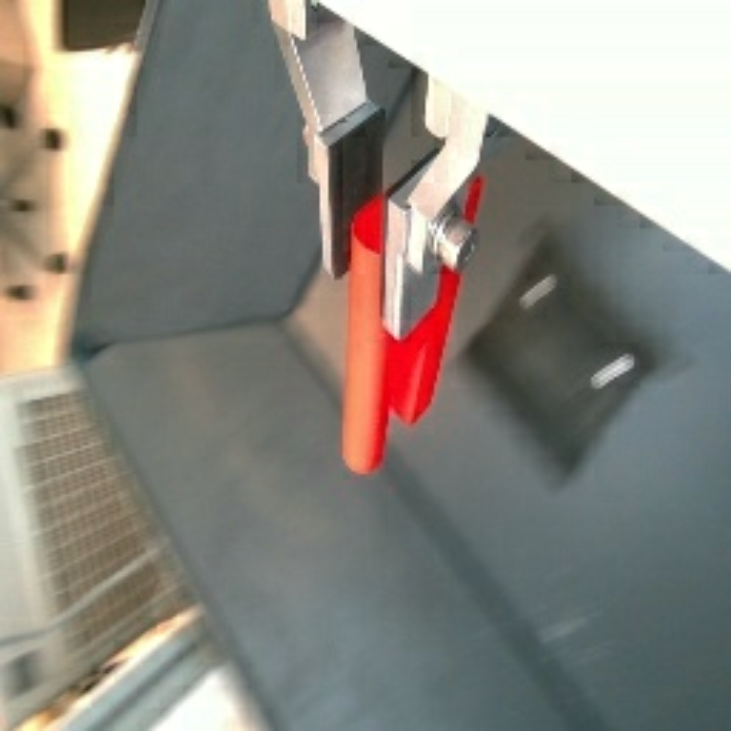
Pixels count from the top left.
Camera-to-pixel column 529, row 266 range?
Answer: about 38.6 cm
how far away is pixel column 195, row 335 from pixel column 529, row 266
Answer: about 36.2 cm
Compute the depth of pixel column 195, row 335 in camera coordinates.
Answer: about 51.5 cm
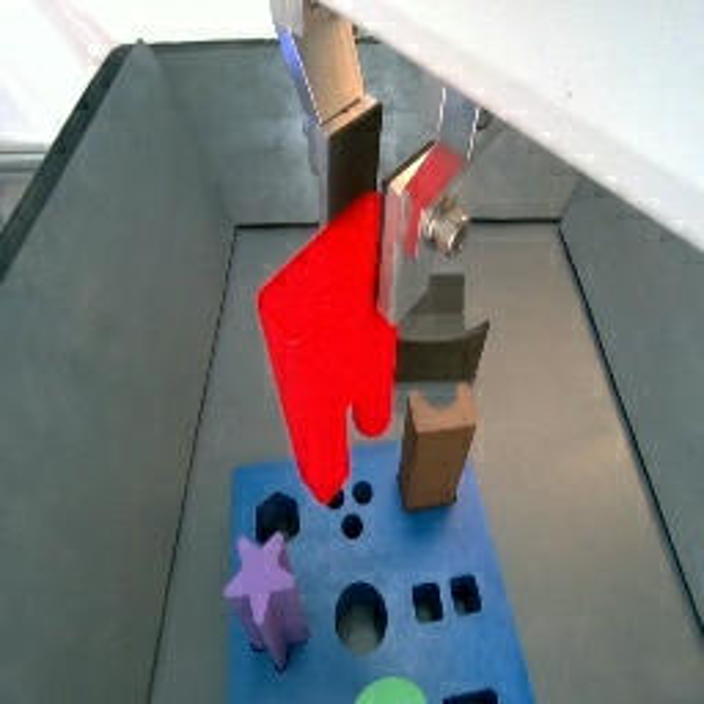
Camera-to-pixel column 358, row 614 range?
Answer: about 38.9 cm
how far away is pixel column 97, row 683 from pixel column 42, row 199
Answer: about 35.3 cm
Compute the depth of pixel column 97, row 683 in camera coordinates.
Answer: about 33.7 cm
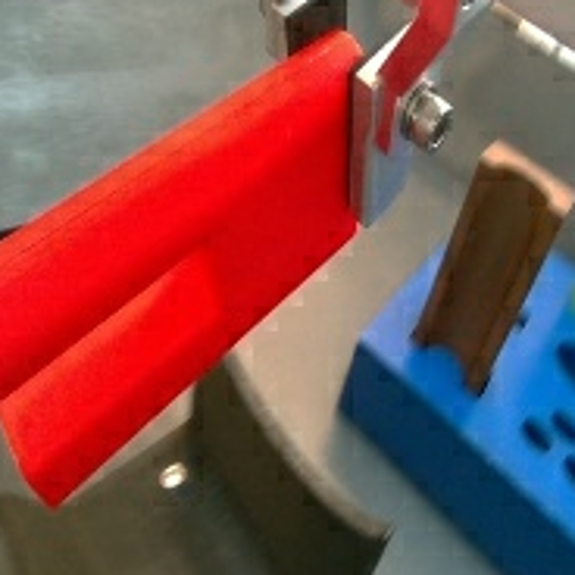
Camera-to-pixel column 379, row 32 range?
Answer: about 62.4 cm
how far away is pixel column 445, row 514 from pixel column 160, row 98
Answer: about 33.3 cm
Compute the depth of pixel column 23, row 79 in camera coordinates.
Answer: about 35.9 cm
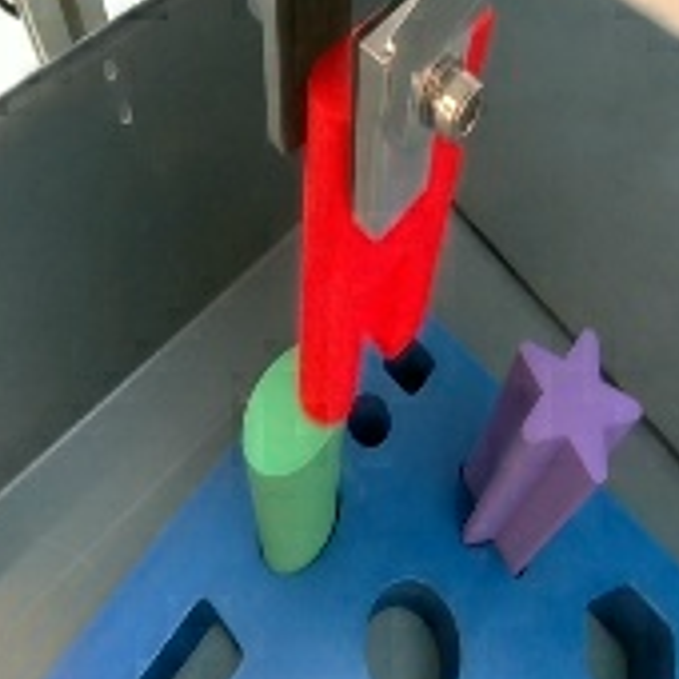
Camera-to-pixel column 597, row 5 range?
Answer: about 36.6 cm
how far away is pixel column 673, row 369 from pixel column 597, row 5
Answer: about 16.6 cm
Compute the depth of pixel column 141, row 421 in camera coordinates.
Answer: about 36.6 cm
